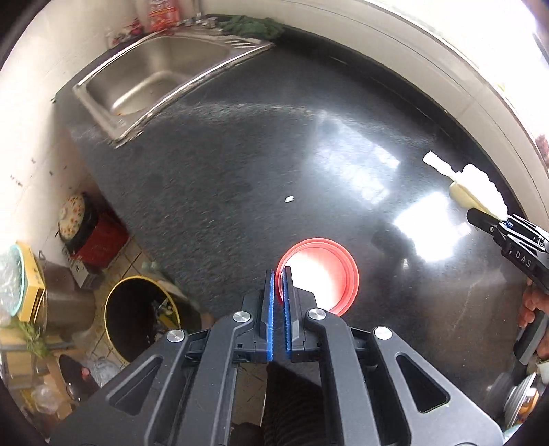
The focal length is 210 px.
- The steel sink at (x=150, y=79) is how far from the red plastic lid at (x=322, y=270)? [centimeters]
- 80.1 centimeters.
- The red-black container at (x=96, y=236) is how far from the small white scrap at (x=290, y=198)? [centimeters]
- 95.4 centimeters.
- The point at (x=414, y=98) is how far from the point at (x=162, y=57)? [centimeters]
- 74.6 centimeters.
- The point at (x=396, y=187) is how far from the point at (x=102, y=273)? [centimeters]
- 130.4 centimeters.
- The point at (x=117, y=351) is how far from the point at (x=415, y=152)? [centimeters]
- 77.4 centimeters.
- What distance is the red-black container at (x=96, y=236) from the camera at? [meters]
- 0.700 meters.
